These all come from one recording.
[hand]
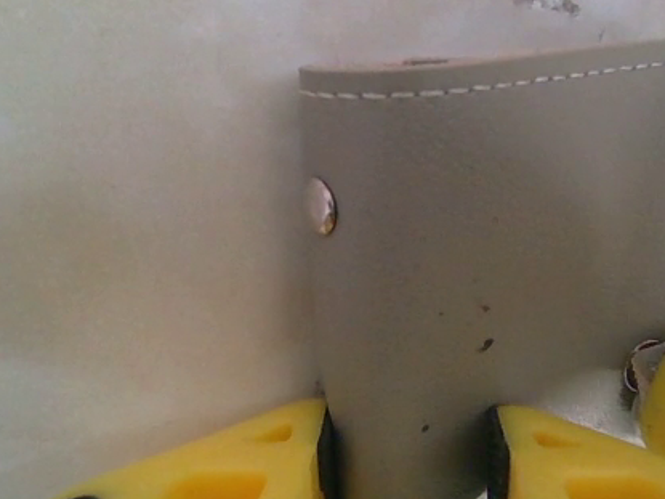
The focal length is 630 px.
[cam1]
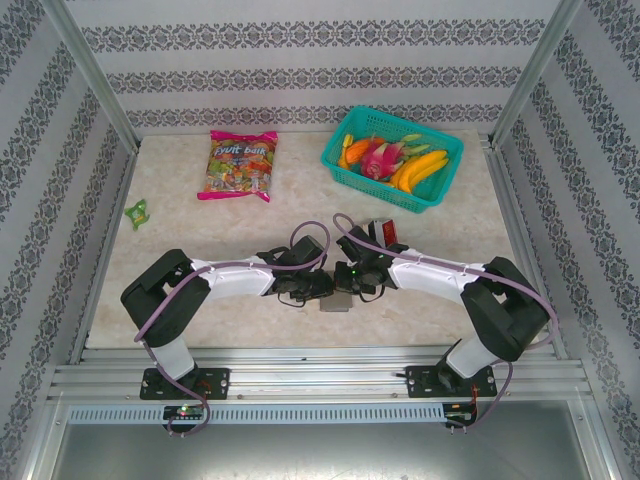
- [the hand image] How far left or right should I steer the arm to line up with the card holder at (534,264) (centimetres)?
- Right: 1.6 cm.
